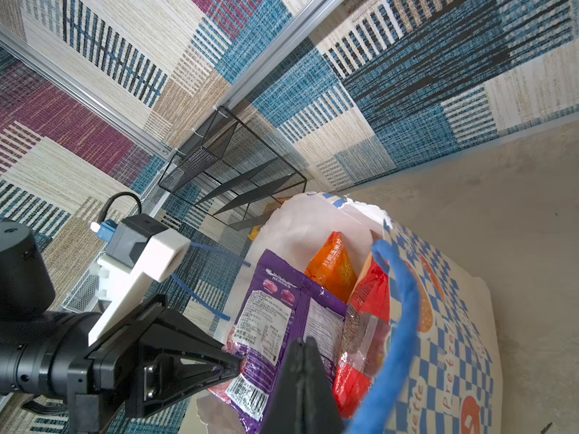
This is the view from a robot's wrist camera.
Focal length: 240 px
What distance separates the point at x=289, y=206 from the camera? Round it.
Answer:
35 cm.
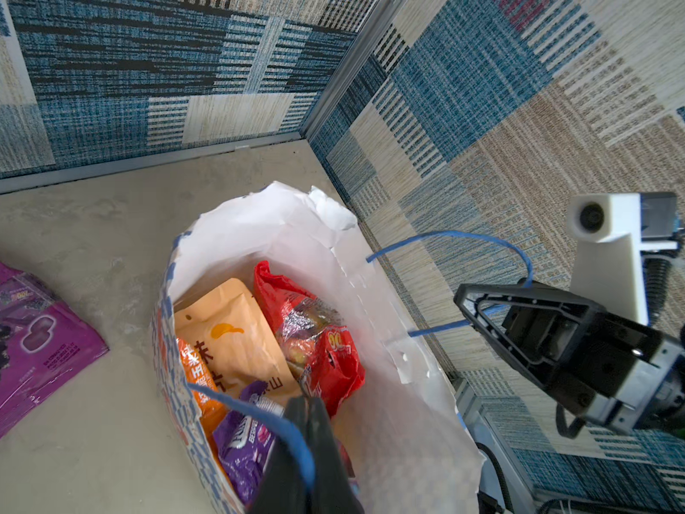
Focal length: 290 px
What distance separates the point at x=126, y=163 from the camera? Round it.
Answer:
47 cm.
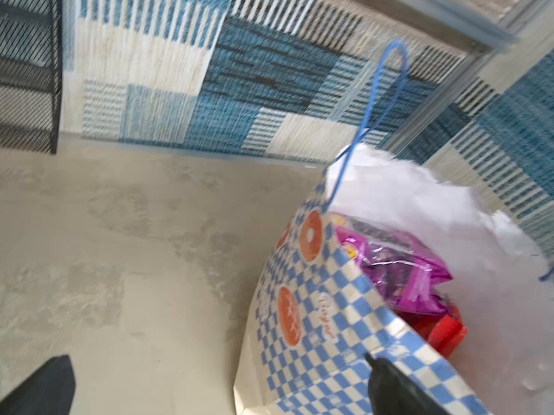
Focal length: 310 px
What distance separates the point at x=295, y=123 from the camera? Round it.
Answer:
72 cm.
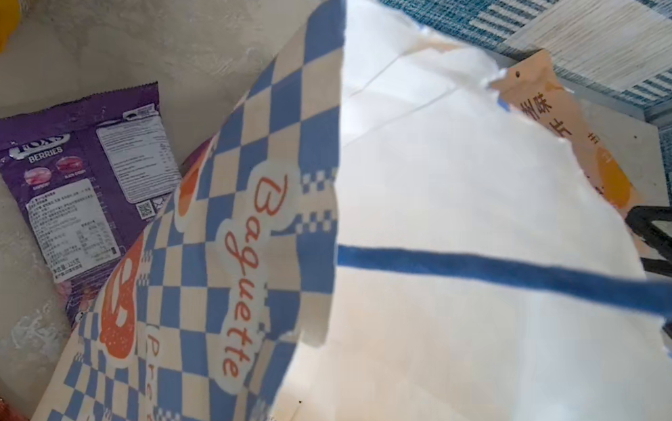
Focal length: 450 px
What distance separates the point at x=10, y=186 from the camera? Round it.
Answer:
28 cm.
